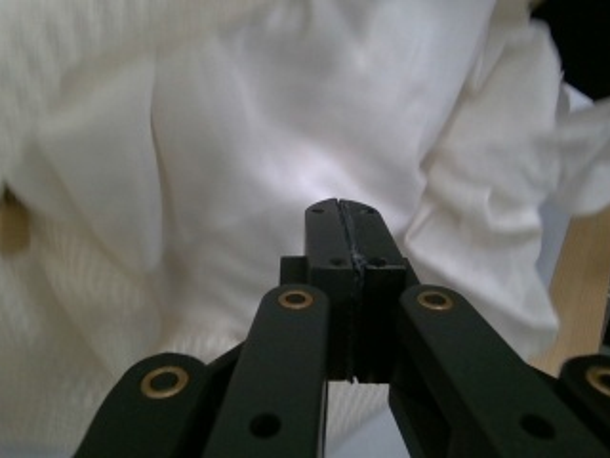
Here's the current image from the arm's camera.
Where along the depth axis is pixel <23, 357>, counting from the camera in cm? Reply in plain English. Answer: 15.1 centimeters.
Where along the depth axis is pixel <372, 245>, counting from the camera in cm? Reply in plain English. Answer: 9.1 centimeters.
Where along the depth axis is pixel <54, 245>, counting from the camera in cm? Reply in plain English. Answer: 15.1 centimeters.
Where along the depth axis is pixel <60, 333>, counting from the camera in cm? Reply in plain English. Answer: 15.5 centimeters.
Where along the depth axis is pixel <0, 308>, counting from the camera in cm? Reply in plain English. Answer: 14.7 centimeters.
Where along the depth axis is pixel <426, 300>, counting from the camera in cm? Reply in plain English. Answer: 7.6 centimeters.
Judging from the image, how far is pixel <426, 300> from pixel <54, 245> in cm? Reply in plain English. Answer: Roughly 13.8 centimeters in a straight line.
What's the range from the camera to pixel <25, 365> in cm? Reply in plain English. Answer: Depth: 15.1 centimeters.
